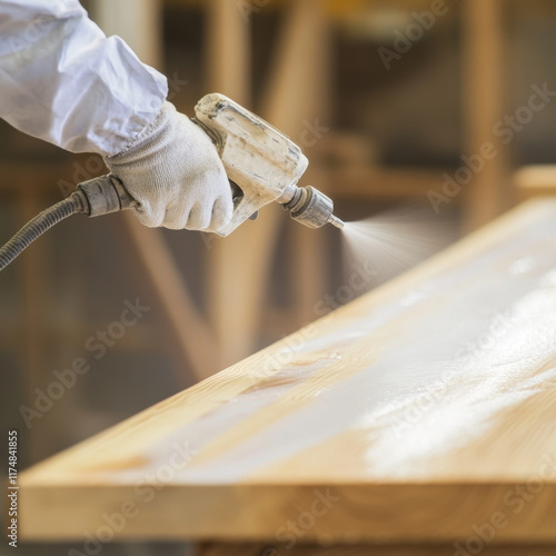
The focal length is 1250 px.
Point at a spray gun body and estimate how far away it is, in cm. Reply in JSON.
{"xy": [242, 165], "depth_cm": 109.8}
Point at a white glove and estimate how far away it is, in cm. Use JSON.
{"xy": [175, 175], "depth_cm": 107.2}
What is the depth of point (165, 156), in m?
1.06
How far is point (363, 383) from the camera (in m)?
1.03
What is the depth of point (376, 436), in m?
0.93
